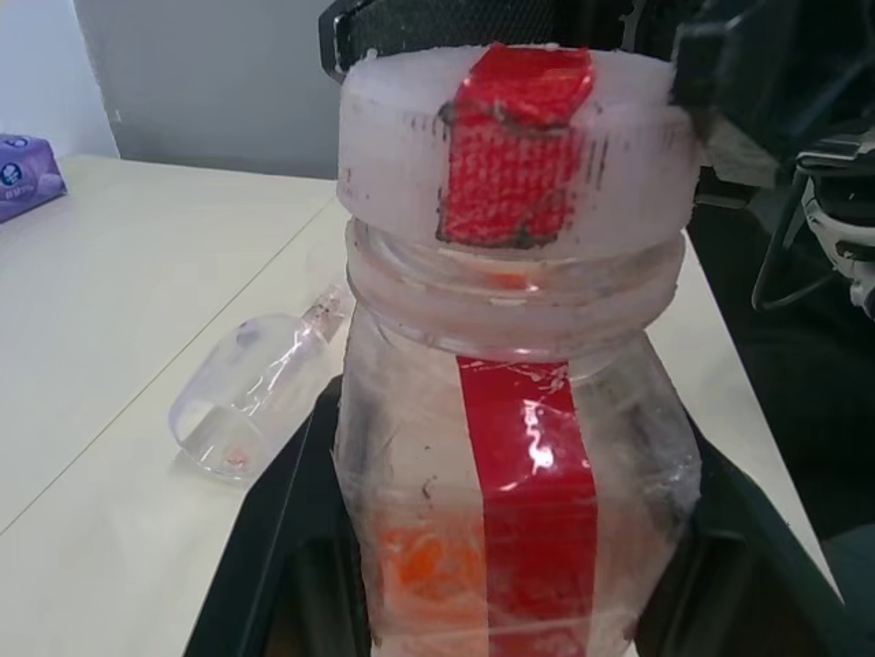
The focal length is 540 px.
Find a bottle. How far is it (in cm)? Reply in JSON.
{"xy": [551, 411], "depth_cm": 5.9}
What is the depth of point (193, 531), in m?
0.254
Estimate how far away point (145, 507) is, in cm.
26.6
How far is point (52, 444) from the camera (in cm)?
30.2
